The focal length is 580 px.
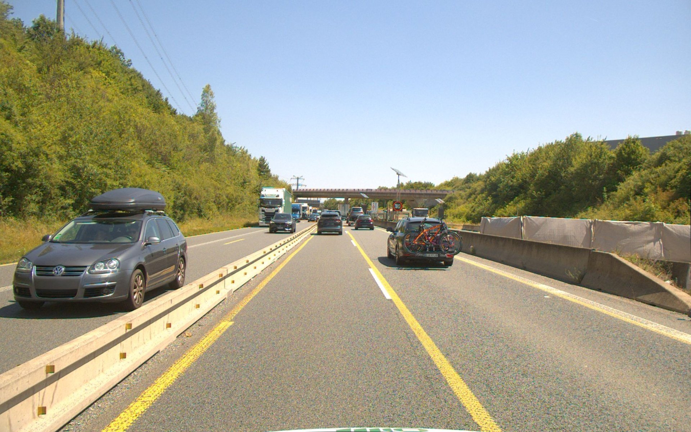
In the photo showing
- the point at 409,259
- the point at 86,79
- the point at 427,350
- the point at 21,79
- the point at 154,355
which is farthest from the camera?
the point at 86,79

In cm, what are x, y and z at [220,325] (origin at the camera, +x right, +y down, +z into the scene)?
(-177, 147, 787)

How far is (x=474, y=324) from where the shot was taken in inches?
326

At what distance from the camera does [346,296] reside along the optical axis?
1083 cm

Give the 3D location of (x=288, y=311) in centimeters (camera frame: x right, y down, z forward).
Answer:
(-97, 147, 903)

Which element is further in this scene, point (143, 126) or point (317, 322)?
point (143, 126)

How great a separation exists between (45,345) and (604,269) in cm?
1105

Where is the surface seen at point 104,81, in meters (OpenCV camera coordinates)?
(-22.27, -11.24, 52.37)

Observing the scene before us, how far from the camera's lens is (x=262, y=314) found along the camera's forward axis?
8726 mm

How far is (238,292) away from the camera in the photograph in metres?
11.2

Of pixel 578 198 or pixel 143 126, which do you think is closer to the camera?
pixel 143 126

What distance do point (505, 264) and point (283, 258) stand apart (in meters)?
7.21

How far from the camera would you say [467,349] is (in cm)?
662

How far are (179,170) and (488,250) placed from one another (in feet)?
118

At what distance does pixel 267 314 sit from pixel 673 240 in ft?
87.4

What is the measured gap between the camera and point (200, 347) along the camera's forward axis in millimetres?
6547

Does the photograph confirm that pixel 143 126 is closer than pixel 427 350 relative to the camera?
No

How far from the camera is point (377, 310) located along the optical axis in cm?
919

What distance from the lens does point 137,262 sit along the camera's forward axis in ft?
31.2

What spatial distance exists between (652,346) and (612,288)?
5.40 metres

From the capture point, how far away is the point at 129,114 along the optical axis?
151 feet

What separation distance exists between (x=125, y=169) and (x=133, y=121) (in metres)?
11.6

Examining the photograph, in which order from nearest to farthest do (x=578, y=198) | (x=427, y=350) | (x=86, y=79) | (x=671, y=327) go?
(x=427, y=350), (x=671, y=327), (x=86, y=79), (x=578, y=198)
